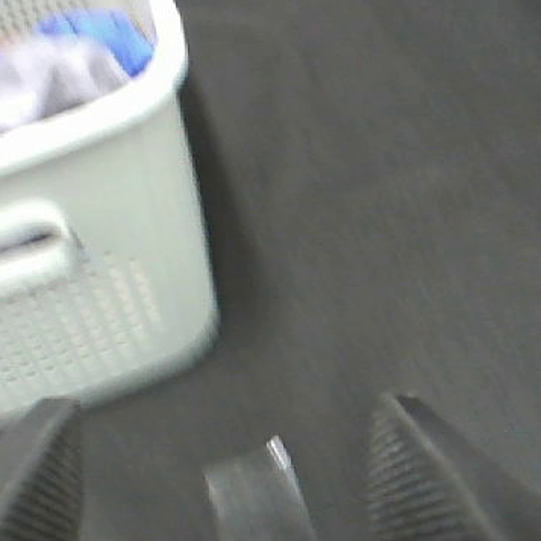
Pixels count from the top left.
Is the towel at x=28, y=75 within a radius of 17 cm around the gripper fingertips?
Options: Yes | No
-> No
